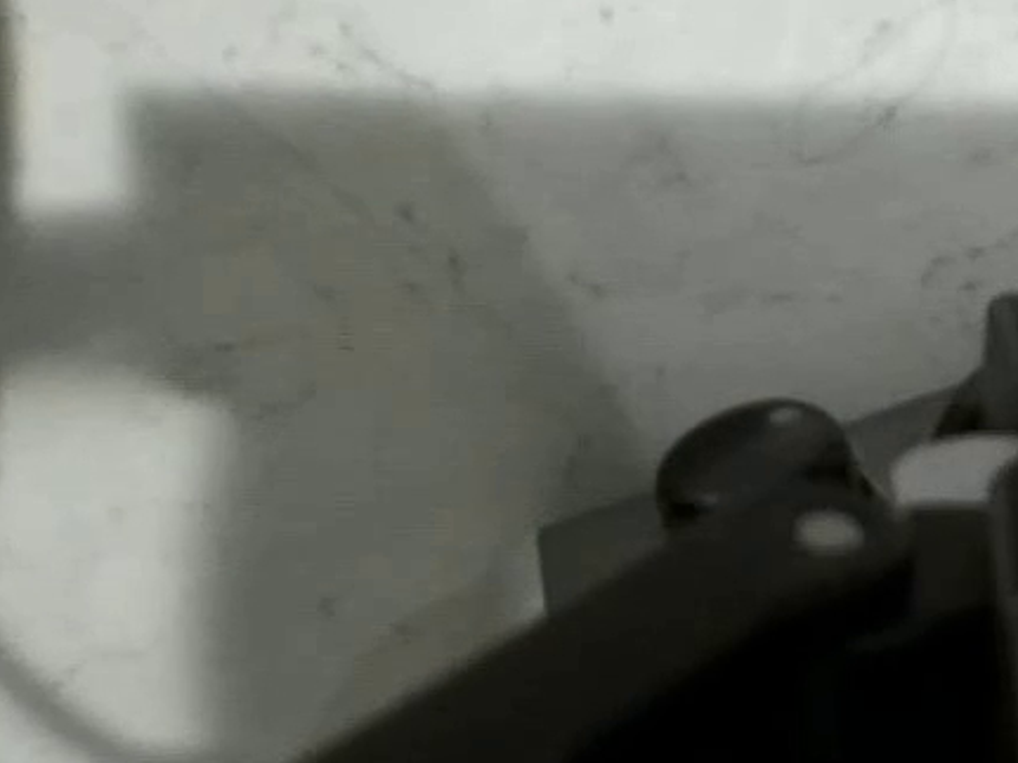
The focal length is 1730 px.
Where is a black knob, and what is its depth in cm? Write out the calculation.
Location: (780, 435)
Endpoints: (655, 478), (843, 432)
Apparent size = √((843 - 655)² + (478 - 432)²) = 194 px
Real size ≈ 2.4 cm
Distance = focal length · real size / apparent size = 1730 · 2.4 / 194 = 21.4 cm
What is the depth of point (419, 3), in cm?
23.4
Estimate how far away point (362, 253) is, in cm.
24.7
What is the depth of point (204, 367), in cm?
24.9
